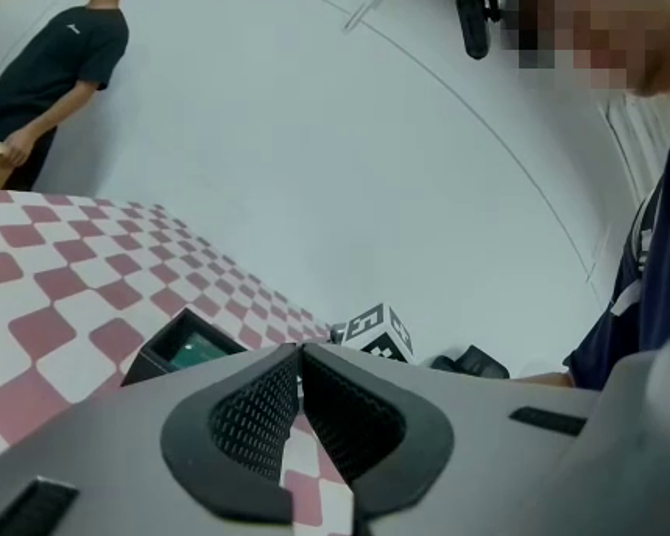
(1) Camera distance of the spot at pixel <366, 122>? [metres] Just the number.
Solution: 0.946
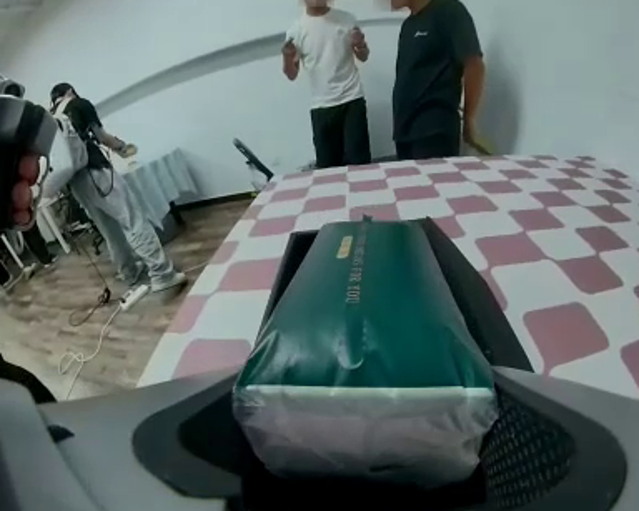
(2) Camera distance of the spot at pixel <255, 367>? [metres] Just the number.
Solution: 0.084
